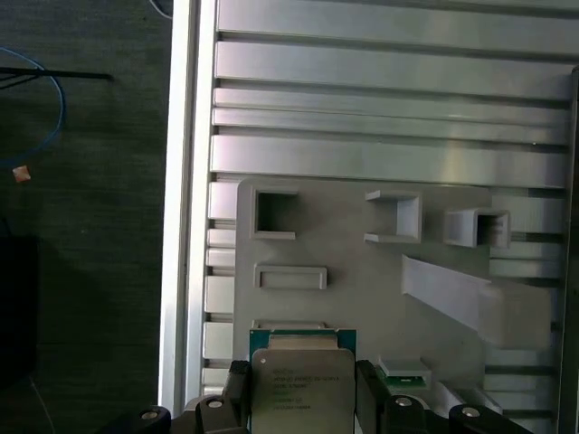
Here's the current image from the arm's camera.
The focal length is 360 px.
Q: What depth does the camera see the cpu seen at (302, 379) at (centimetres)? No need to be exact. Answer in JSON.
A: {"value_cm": 14}
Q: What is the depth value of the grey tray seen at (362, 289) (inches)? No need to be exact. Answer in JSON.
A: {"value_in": 12}
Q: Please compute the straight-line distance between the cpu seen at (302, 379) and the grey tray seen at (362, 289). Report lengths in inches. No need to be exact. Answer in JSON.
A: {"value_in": 7}
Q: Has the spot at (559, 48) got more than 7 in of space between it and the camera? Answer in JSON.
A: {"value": true}
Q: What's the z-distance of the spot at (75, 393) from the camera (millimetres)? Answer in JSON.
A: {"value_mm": 1121}
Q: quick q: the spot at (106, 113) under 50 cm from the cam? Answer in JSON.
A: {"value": false}
